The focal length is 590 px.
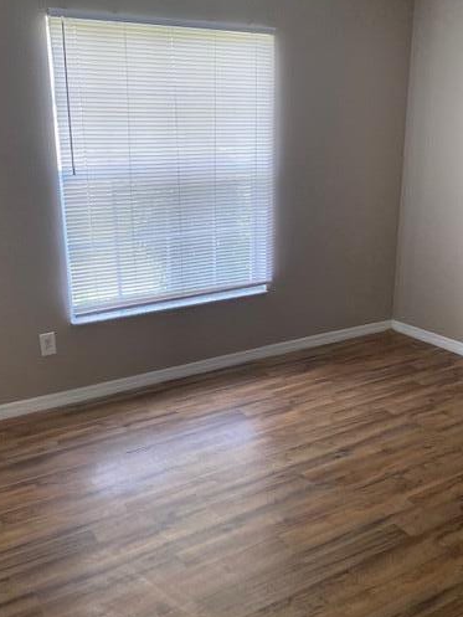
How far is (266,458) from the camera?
8.71ft

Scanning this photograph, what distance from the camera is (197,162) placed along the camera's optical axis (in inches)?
129

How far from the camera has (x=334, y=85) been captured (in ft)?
11.9

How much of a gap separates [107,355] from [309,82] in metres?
2.02

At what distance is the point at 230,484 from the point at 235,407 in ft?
2.38

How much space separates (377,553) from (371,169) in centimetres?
264

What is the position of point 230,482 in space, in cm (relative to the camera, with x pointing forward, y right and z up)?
(248, -1, -73)

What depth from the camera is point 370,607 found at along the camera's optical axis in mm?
1824

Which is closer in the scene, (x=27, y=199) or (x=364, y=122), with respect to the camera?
(x=27, y=199)

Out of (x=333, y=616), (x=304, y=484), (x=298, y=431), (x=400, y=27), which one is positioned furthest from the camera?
(x=400, y=27)

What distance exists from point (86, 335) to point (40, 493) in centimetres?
100

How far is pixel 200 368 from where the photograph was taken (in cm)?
361

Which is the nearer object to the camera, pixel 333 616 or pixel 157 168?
pixel 333 616

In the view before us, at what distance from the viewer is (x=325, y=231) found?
3.86 meters

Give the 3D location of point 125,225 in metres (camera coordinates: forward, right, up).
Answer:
(3.14, -0.57, 0.45)

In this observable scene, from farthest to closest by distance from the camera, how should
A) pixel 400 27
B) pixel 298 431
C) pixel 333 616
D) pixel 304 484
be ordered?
pixel 400 27, pixel 298 431, pixel 304 484, pixel 333 616

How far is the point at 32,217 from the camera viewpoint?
292 cm

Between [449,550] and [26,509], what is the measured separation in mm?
1593

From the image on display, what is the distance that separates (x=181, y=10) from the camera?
120 inches

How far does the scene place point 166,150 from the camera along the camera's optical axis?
125 inches

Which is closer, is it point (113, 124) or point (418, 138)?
point (113, 124)

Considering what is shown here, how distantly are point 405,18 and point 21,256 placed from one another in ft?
9.31

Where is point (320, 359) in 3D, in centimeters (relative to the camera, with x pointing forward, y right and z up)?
(382, 58, -33)
